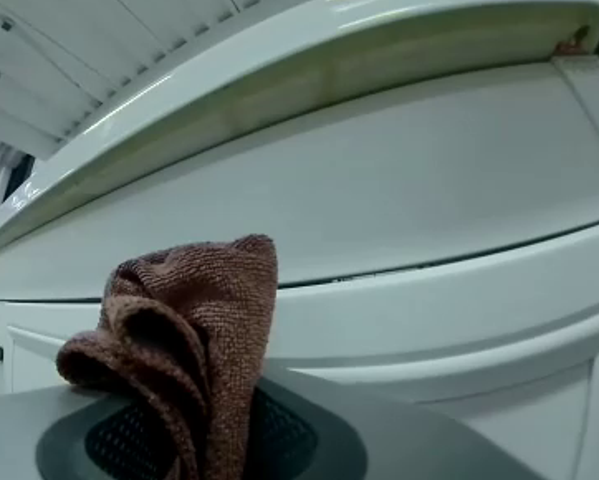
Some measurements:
Is the point at column 356, row 126 nearer to the camera than the point at column 124, row 65, or the other way round? point at column 356, row 126
Which lies at a shorter distance from the camera: the point at column 260, row 15 or the point at column 229, row 118? point at column 229, row 118
Depth estimate for the point at column 394, row 144, please. Measure in centimeters. 13
So how far away from us is the point at column 272, row 232 in this picture (centimeters)? 13
How far is the point at column 402, row 252 from where the picture was taken (centimeters)? 11
